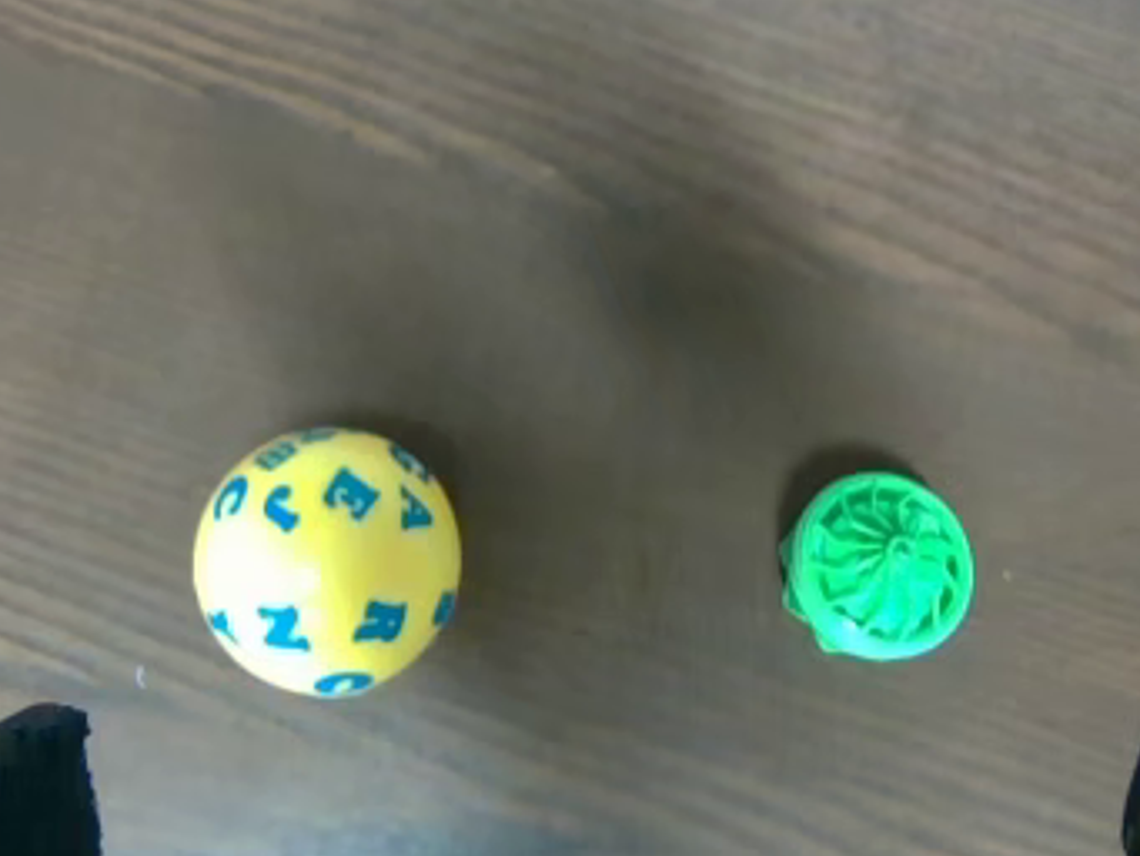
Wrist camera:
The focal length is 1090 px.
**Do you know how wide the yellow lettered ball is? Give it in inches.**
2.4 inches.

